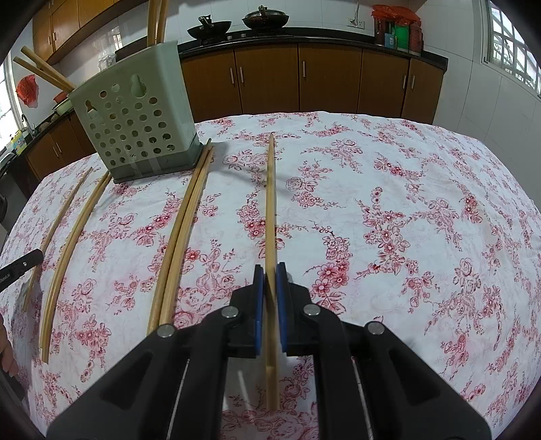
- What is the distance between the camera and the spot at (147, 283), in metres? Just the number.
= 0.132
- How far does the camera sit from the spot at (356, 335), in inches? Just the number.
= 2.6
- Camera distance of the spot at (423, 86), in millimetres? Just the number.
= 972
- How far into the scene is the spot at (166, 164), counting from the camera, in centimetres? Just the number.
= 21.4
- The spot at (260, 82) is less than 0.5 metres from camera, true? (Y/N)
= N.
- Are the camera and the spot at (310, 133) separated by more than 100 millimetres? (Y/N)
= Y.
